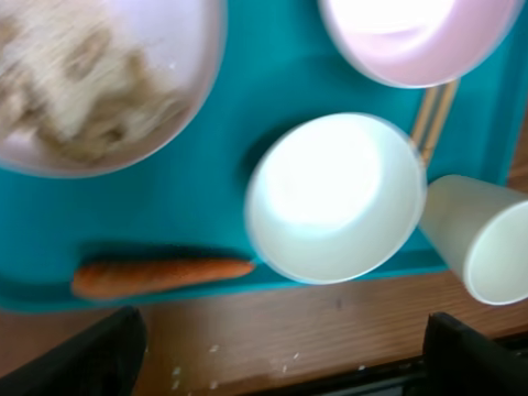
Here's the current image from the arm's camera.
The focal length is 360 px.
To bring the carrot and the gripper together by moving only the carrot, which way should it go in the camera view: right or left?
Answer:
right
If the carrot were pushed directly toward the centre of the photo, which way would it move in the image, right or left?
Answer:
right
